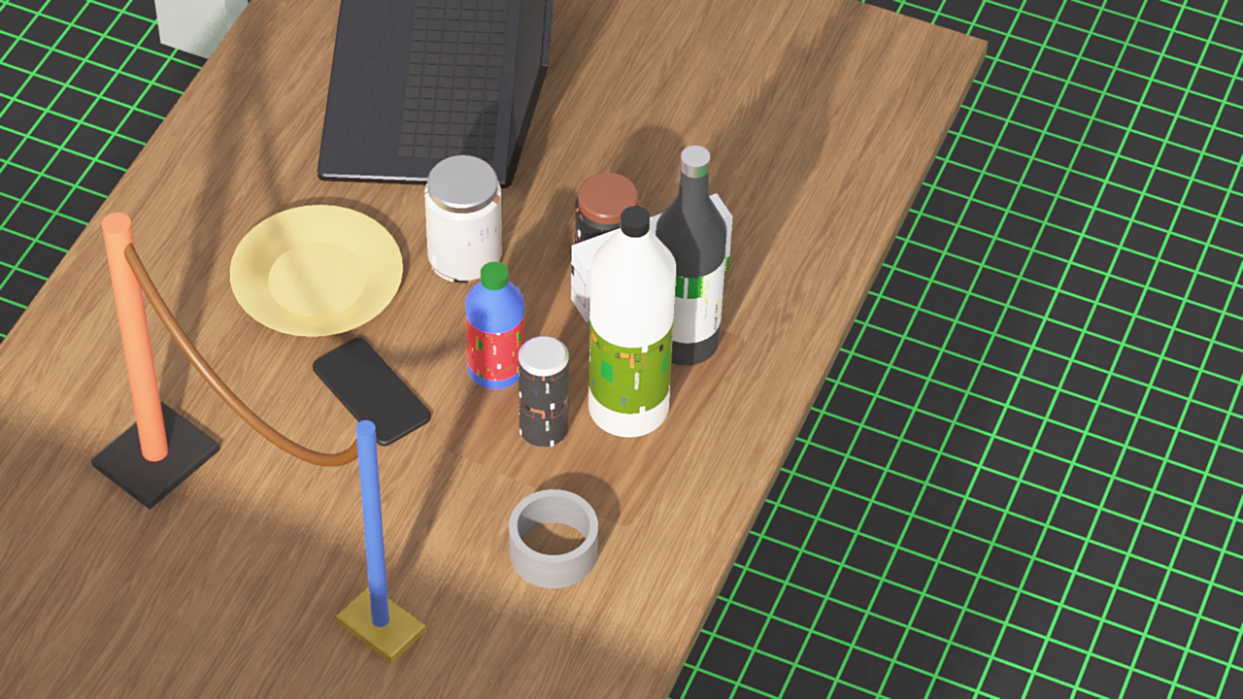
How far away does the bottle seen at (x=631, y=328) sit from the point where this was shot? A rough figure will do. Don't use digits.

Ten feet.

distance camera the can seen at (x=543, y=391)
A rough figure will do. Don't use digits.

Ten feet.

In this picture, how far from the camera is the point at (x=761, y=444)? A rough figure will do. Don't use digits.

Eleven feet.

